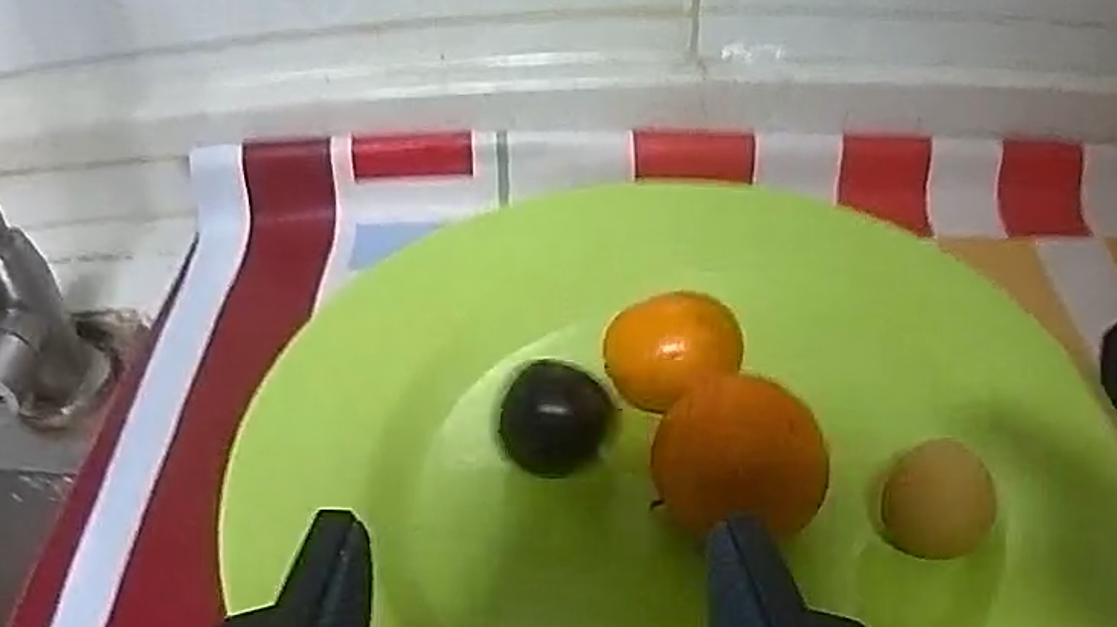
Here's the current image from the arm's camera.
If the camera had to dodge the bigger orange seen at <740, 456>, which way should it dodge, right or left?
left

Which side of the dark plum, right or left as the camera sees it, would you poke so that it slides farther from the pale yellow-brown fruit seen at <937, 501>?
right

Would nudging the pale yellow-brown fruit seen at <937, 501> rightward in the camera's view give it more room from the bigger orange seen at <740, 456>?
yes

